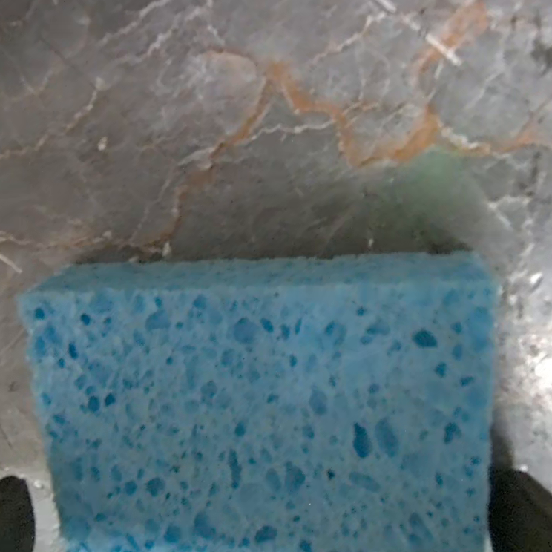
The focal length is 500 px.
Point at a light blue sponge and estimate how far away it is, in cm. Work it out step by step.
Location: (260, 419)
Edge pixels: (50, 473), (489, 473)
Span in pixels = 489 - 50 = 439 px
Actual span ~ 7.4 cm
Distance from the camera = focal length * actual span / span in pixels = 500 * 7.4 / 439 = 8.4 cm
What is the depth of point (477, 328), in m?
0.074
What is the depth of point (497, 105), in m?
0.082
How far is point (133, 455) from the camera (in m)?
0.085
